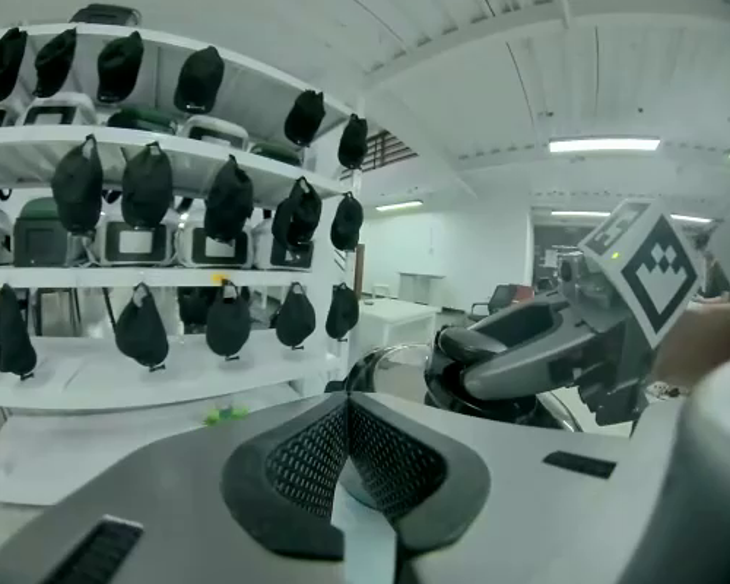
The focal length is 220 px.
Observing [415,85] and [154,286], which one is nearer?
[154,286]

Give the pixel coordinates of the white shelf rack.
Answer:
(129, 136)

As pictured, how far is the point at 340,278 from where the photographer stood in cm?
101.1

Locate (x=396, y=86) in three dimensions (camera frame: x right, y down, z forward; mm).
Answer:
(358, -2043, 1715)

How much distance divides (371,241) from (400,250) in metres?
0.81

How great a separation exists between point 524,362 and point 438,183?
4.69 meters

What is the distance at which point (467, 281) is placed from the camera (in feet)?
13.36

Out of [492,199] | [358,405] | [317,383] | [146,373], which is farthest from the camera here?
[492,199]

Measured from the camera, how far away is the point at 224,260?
79.4 cm

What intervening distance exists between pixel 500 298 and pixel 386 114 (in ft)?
10.32

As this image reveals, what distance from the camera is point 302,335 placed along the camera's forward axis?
826mm

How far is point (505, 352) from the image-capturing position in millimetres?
145

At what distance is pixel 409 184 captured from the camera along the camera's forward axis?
4275mm

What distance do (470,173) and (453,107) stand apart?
1.43 meters

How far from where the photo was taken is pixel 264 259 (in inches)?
37.11

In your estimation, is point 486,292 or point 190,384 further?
point 486,292

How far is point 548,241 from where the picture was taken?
4.07 m

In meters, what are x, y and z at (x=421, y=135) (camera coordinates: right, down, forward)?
(0.721, -1.911, 2.331)
